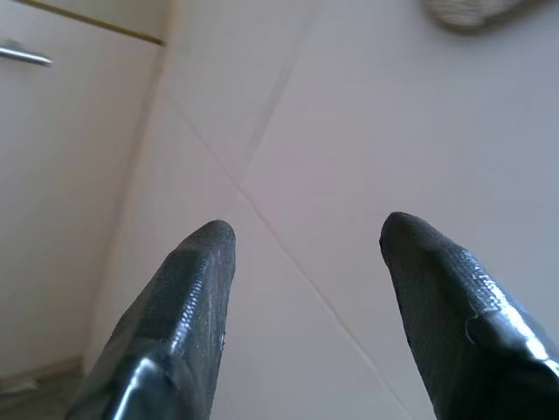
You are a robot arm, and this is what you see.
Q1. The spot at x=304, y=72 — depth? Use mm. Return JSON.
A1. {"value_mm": 277}

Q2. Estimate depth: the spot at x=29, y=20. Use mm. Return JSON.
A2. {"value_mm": 360}

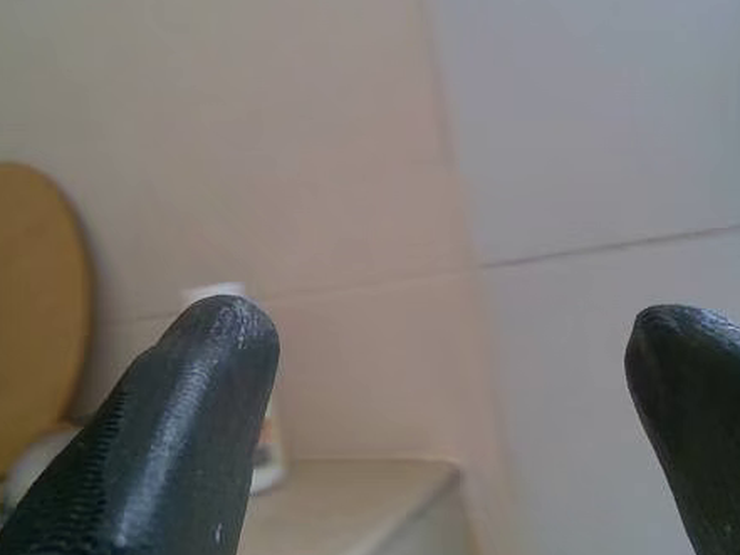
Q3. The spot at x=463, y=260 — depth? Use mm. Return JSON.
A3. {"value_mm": 432}

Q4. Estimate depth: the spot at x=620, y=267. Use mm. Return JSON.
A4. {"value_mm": 375}

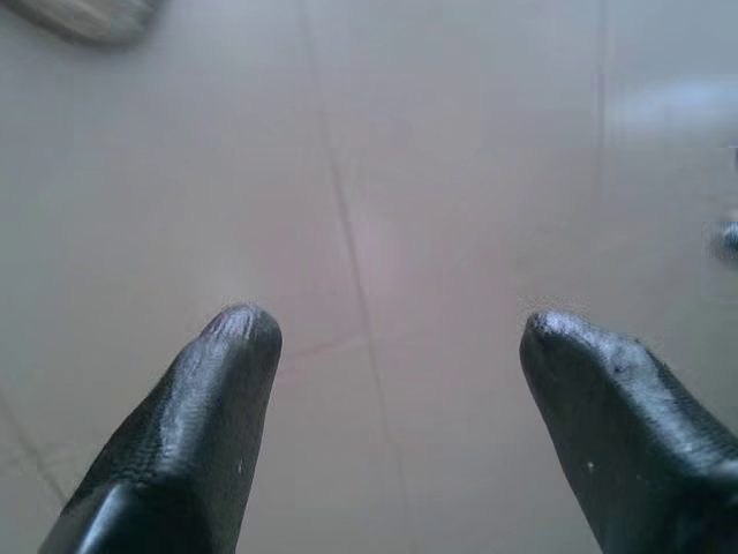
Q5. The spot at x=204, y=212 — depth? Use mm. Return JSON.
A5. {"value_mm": 268}

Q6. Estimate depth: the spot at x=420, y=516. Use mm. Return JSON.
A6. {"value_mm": 440}

